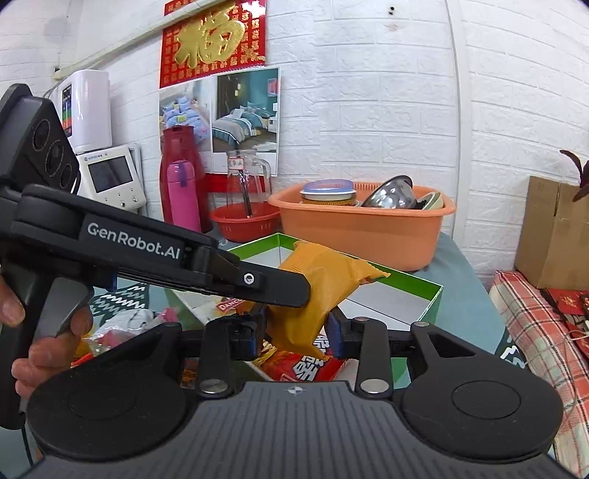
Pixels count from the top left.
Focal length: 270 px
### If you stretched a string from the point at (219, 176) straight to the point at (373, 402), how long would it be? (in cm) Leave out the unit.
71

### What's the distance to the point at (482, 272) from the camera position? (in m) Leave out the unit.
0.60

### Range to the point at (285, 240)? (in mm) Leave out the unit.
429

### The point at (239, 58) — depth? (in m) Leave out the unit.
0.58

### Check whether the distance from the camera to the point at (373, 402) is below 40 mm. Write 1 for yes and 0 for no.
0

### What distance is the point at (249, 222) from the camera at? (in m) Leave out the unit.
0.56

